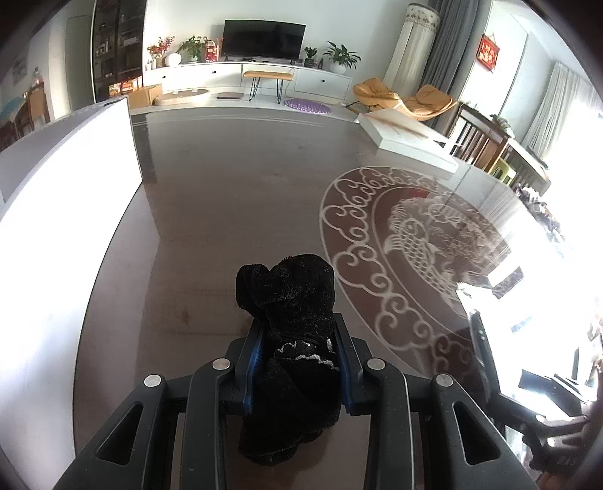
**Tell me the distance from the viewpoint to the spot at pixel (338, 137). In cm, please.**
40.4 centimetres

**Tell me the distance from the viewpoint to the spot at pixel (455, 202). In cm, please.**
35.6 centimetres

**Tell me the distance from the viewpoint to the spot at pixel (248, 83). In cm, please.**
195.4 centimetres

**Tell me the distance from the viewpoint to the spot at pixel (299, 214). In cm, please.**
24.7 centimetres

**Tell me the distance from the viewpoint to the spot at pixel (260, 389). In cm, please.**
7.8 centimetres

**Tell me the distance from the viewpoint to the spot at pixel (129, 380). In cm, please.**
12.0 centimetres

